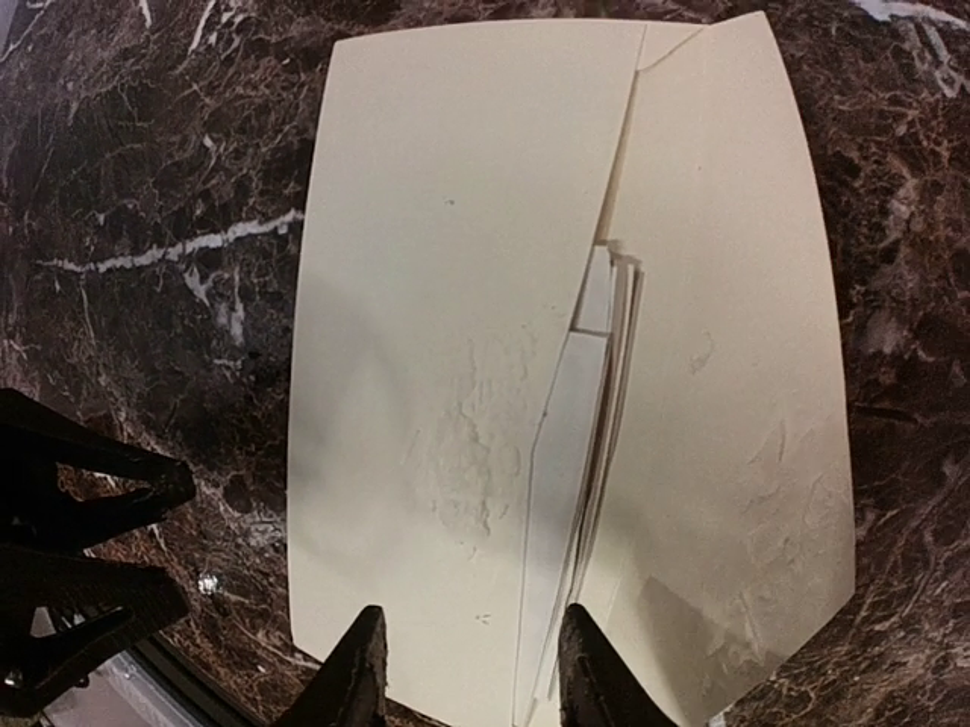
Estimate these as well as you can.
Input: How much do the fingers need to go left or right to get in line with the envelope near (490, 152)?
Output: 0.4 centimetres to the right.
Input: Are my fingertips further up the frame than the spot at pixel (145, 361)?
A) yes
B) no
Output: B) no
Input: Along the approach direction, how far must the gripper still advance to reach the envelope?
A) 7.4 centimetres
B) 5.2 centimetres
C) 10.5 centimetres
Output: A) 7.4 centimetres
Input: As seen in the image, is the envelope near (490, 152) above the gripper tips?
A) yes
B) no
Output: A) yes
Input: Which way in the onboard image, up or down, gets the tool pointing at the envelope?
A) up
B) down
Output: A) up
